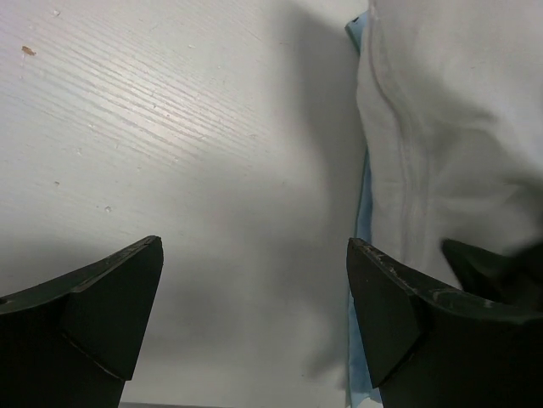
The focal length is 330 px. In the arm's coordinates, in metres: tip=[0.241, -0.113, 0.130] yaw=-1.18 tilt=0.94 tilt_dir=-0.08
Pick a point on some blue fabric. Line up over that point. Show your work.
Blue fabric: pixel (361, 388)
Spot straight below the gripper: (176, 219)
Offset right in the image ≈ 0.200 m
Offset up in the image ≈ -0.199 m
Image right, in the arm's axes = (cos(yaw), sin(yaw)) = (cos(-1.18), sin(-1.18)) = (0.381, -0.925)
Image up, in the arm's axes = (-sin(yaw), cos(yaw)) = (0.925, 0.381)
Move = offset right · image right + offset up · image up = 0.200 · (0.381, -0.925) + (-0.199) · (0.925, 0.381) = (-0.108, -0.261) m
Target = tip + move = (0.241, -0.113) + (-0.108, -0.261) = (0.133, -0.374) m
Distance to move = √((-0.108)² + (-0.261)²) = 0.282 m
Lined up before the move (within 0.02 m)? 0.282 ≥ 0.02, so no
